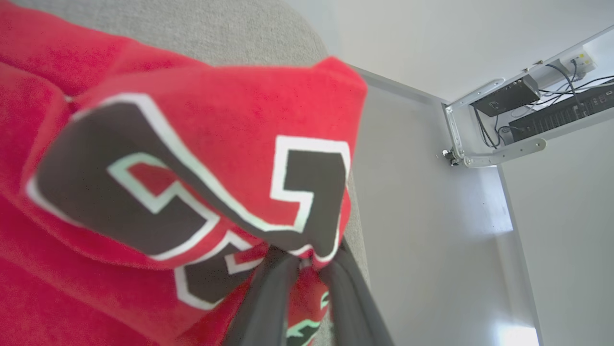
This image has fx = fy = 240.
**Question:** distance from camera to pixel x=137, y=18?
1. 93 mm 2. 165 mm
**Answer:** 2.

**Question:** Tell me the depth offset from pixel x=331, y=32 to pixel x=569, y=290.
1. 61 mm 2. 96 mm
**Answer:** 2.

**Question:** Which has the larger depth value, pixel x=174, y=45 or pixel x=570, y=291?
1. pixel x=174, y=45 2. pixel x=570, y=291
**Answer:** 2.

